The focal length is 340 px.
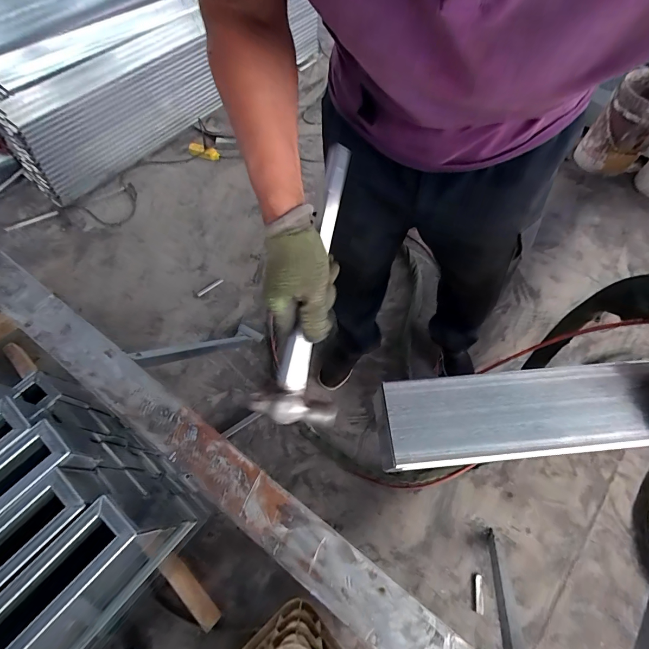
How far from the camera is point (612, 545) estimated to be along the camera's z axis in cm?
108.0

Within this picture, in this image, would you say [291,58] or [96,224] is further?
[96,224]

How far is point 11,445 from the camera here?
1.741 ft

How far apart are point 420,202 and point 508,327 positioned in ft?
3.182

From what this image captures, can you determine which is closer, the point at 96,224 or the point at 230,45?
the point at 230,45

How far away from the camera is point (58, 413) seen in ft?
2.143

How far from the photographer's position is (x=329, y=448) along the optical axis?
1.155 meters

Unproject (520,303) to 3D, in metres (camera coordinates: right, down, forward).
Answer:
(0.813, -0.089, 1.427)

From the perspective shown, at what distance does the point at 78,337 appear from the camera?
0.617m

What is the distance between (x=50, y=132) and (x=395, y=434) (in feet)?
5.469

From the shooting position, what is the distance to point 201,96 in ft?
5.784

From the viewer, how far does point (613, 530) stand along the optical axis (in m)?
1.098

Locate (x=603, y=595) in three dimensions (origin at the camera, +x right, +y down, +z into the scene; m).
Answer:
(0.816, 0.792, 1.007)

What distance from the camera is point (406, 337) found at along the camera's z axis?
1.338 meters

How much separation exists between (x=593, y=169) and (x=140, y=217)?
218.5cm

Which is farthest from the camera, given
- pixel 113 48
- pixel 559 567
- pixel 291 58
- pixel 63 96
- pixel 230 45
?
pixel 113 48

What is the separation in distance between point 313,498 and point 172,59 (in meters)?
2.104

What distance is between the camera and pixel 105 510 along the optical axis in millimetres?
492

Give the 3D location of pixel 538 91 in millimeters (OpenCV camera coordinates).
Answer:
(181, -197, 291)

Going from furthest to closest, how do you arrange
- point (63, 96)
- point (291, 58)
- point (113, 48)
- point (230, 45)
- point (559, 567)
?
point (113, 48) → point (63, 96) → point (559, 567) → point (291, 58) → point (230, 45)

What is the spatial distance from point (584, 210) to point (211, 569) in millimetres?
2124

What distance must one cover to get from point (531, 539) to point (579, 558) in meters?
0.121

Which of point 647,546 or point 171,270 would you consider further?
point 171,270
